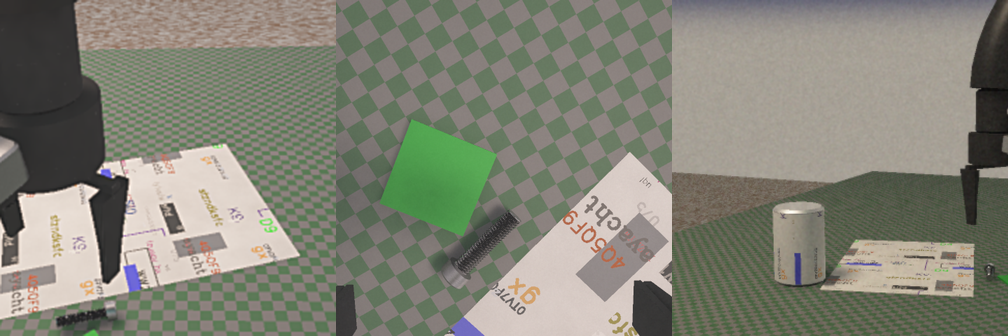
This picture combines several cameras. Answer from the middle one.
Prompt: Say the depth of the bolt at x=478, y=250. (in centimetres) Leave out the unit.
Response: 18.0

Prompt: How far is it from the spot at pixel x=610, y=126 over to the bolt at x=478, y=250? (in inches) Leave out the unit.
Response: 3.8

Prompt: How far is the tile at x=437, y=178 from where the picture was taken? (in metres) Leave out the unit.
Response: 0.183

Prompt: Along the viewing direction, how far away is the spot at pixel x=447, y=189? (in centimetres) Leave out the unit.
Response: 18.4

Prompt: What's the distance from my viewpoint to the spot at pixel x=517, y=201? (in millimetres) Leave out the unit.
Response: 190

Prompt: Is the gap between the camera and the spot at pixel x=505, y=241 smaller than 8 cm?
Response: No.

